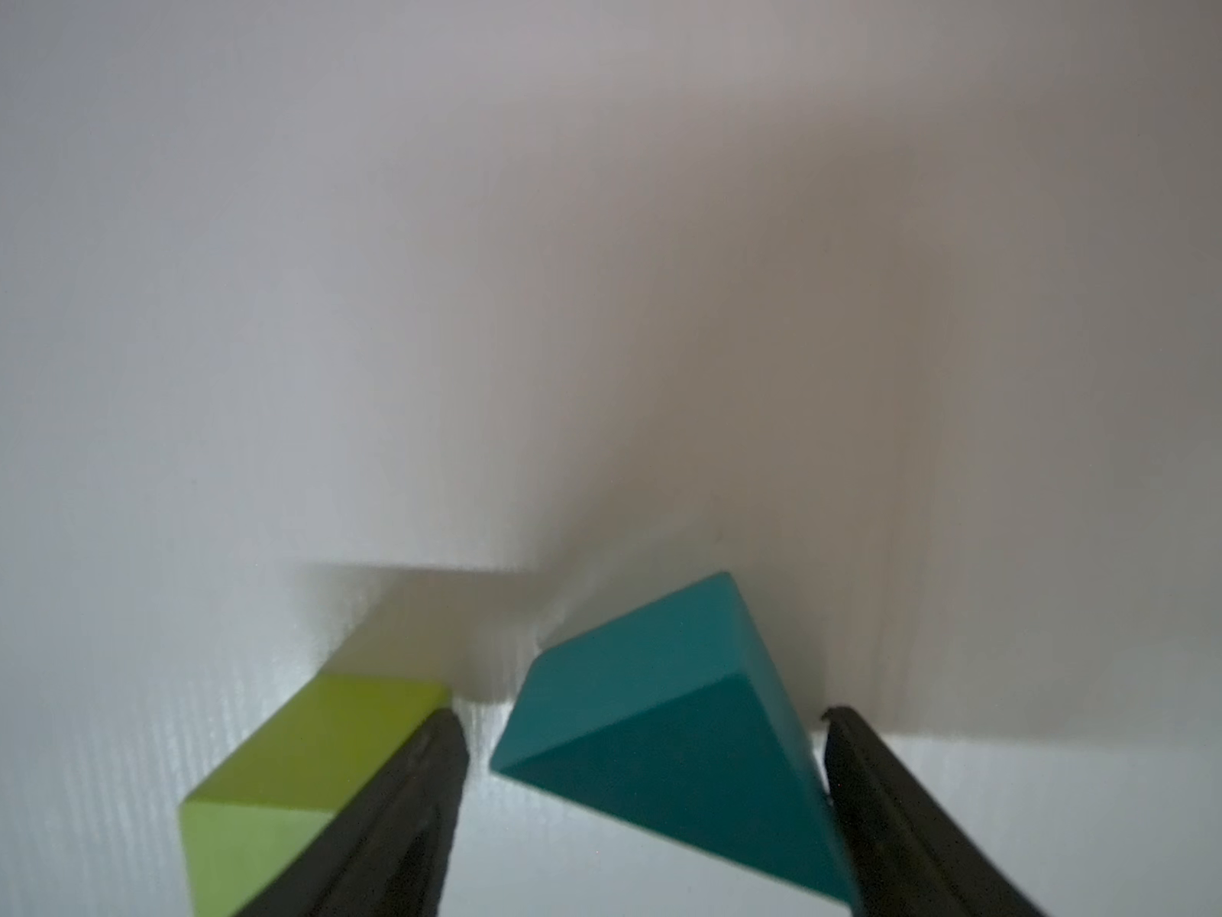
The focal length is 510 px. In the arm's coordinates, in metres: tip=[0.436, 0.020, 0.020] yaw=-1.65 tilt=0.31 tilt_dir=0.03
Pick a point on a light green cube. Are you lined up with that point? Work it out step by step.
Light green cube: at (305, 763)
Going straight down, the gripper lands at: (639, 742)
Offset right in the image ≈ -0.055 m
Offset up in the image ≈ 0.003 m
Image right, in the arm's axes = (cos(yaw), sin(yaw)) = (cos(-1.65), sin(-1.65)) = (-0.079, -0.997)
Image up, in the arm's axes = (-sin(yaw), cos(yaw)) = (0.997, -0.079)
Move = offset right × image right + offset up × image up = -0.055 × (-0.079, -0.997) + 0.003 × (0.997, -0.079) = (0.007, 0.055) m
Goal = tip + move = (0.436, 0.020) + (0.007, 0.055) = (0.443, 0.075) m
Length of the move = √(0.007² + 0.055²) = 0.055 m
Lined up (within 0.02 m)? 0.055 ≥ 0.02, so no
